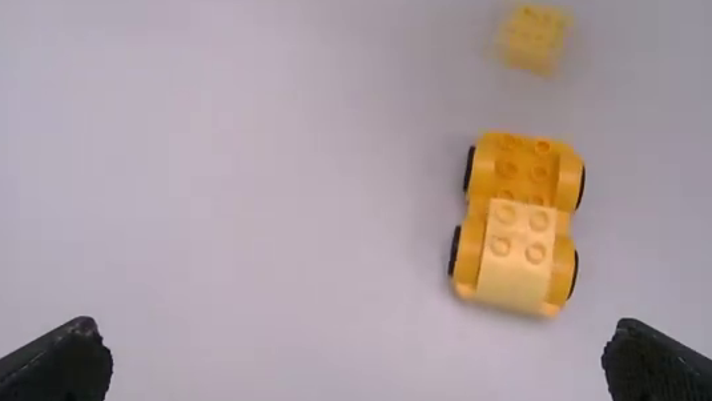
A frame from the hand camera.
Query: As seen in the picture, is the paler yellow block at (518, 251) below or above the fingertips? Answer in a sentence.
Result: The paler yellow block at (518, 251) appears above the fingertips in the picture.
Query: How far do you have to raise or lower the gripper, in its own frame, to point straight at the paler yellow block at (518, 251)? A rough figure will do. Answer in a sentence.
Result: The gripper's vertical error to the paler yellow block at (518, 251), expressed in its own frame, is 0.07 m down.
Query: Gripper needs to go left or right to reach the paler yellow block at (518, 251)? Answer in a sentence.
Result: Relative to the end effector, the paler yellow block at (518, 251) falls on the right.
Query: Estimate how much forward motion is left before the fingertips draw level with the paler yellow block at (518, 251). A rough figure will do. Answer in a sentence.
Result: In the gripper's forward direction, the gap from the tips to the paler yellow block at (518, 251) measures 0.13 m.
